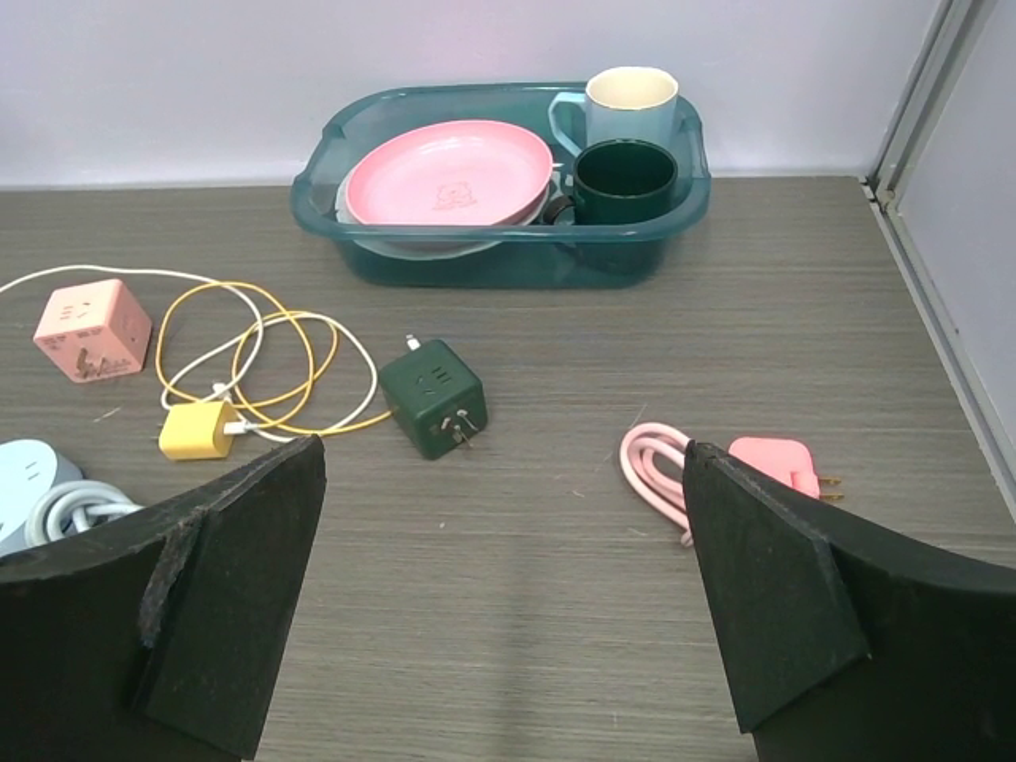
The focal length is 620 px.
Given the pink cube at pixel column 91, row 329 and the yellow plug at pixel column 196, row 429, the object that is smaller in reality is the yellow plug.
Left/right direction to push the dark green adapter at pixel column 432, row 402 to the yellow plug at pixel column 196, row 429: left.
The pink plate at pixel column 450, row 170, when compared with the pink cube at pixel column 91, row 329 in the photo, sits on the right.
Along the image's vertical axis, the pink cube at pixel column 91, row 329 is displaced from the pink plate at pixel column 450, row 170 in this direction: down.
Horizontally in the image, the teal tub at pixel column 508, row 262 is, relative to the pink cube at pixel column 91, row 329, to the right.
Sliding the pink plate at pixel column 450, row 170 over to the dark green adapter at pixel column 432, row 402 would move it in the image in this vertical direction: down.
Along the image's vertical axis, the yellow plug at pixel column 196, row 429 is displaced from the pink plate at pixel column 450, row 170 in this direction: down.
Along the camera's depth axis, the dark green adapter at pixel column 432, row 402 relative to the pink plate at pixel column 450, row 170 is closer.
